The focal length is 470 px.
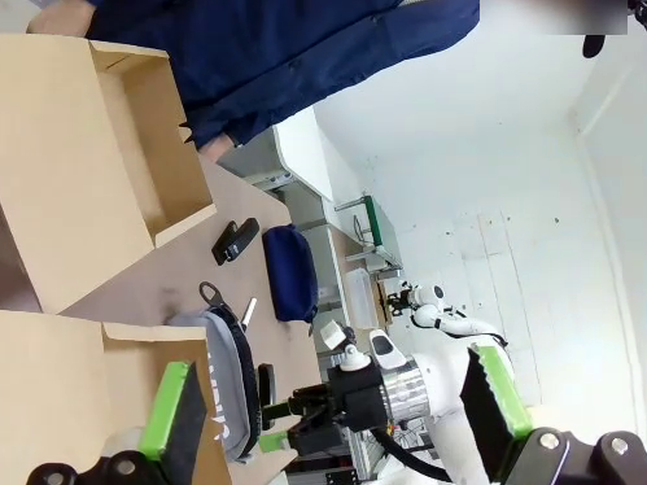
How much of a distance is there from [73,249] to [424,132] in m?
3.834

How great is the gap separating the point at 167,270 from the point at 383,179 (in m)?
3.670

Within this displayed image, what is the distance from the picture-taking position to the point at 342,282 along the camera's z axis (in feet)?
7.173

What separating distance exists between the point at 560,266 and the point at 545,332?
0.552 metres

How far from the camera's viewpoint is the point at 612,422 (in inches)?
119.33

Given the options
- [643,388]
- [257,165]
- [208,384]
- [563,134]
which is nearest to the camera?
[208,384]

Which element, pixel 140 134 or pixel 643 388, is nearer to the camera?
pixel 140 134

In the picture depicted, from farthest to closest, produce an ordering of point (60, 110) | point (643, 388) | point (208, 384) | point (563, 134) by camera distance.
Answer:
point (563, 134), point (643, 388), point (208, 384), point (60, 110)

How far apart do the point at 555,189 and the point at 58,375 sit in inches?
158.70

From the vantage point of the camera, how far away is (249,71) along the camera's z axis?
2.220 ft

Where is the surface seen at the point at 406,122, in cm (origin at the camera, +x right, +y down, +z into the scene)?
(68.9, -99.1, 376.9)

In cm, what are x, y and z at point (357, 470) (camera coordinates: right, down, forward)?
(15.2, 99.2, 188.7)

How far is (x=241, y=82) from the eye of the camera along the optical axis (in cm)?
70.1

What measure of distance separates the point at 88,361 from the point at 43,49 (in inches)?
11.21

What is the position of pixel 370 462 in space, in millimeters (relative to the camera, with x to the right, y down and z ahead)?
(212, 976, 1932)

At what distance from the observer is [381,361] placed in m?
0.594

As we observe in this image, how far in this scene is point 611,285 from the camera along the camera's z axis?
3.309 metres

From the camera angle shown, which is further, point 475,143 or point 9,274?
point 475,143

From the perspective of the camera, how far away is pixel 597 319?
328.5 cm

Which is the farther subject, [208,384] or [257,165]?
[257,165]

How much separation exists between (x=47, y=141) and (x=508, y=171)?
13.027ft

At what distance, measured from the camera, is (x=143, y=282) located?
583 mm

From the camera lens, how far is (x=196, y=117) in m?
0.743
